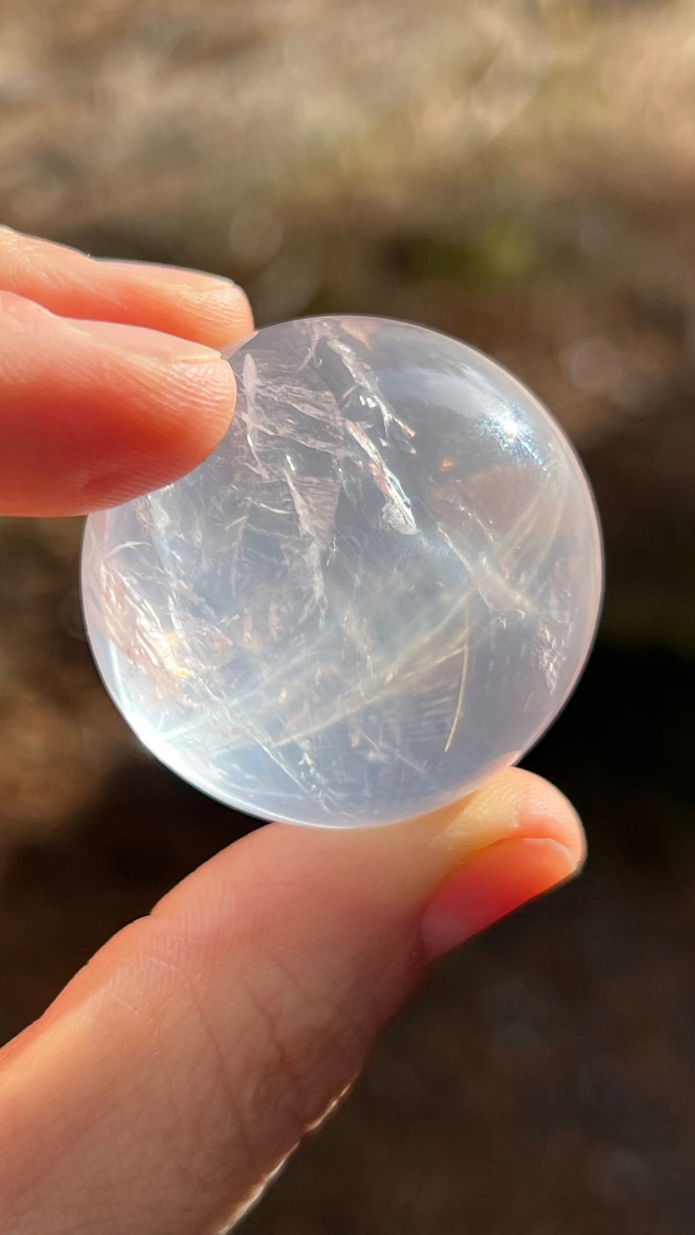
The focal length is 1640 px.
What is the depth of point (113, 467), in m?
0.134
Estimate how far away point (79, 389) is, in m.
0.133
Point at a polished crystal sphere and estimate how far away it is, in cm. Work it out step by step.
Pixel: (354, 580)
Opposite edges: (164, 762), (535, 399)
Size in pixels = sqrt((535 - 164)**2 + (762 - 399)**2) = 519 px
Real size ~ 4.2 cm
Distance = focal length * real size / size in pixels = 1640 * 4.2 / 519 = 13.3 cm
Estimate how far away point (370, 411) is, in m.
0.131
